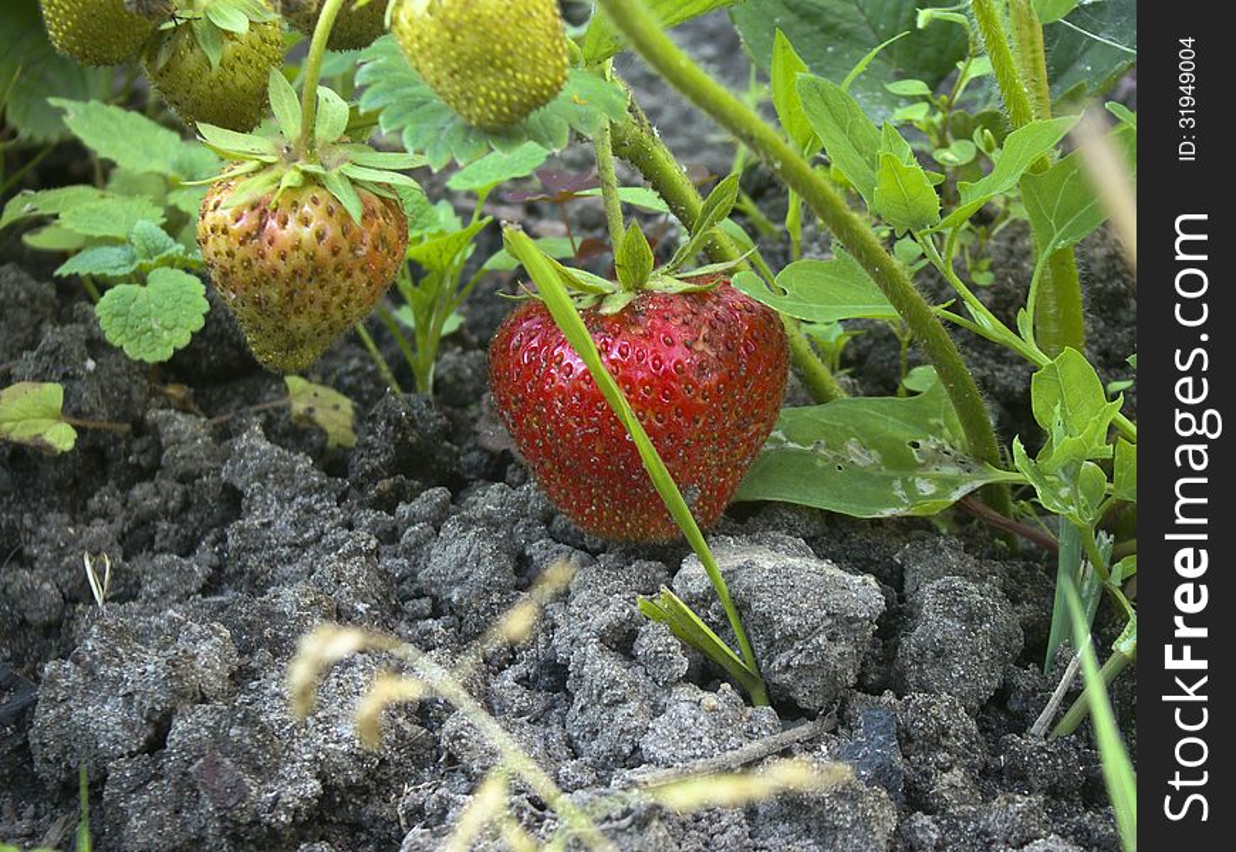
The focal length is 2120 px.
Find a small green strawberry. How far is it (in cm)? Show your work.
Location: (303, 229)
Opposite edges: (291, 371), (320, 90)
Size in pixels = √((320 − 291)² + (371 − 90)²) = 282 px
Real size ≈ 3.4 cm
Distance = focal length × real size / size in pixels = 2120 × 3.4 / 282 = 25.6 cm
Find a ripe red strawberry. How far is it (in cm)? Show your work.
Location: (668, 391)
Opposite edges: (512, 433), (787, 368)
Size in pixels = √((787 − 512)² + (433 − 368)²) = 283 px
Real size ≈ 3.5 cm
Distance = focal length × real size / size in pixels = 2120 × 3.5 / 283 = 26.2 cm
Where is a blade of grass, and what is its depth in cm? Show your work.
Location: (635, 432)
Opposite edges: (516, 227), (767, 700)
Size in pixels = √((767 − 516)² + (700 − 227)²) = 535 px
Real size ≈ 5.8 cm
Distance = focal length × real size / size in pixels = 2120 × 5.8 / 535 = 23.0 cm
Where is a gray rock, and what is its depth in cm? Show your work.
Location: (790, 614)
Opposite edges: (691, 555), (860, 665)
Size in pixels = √((860 − 691)² + (665 − 555)²) = 202 px
Real size ≈ 2.4 cm
Distance = focal length × real size / size in pixels = 2120 × 2.4 / 202 = 25.2 cm
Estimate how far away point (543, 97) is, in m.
0.230
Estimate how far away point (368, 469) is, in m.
0.299
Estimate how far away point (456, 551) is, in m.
0.276
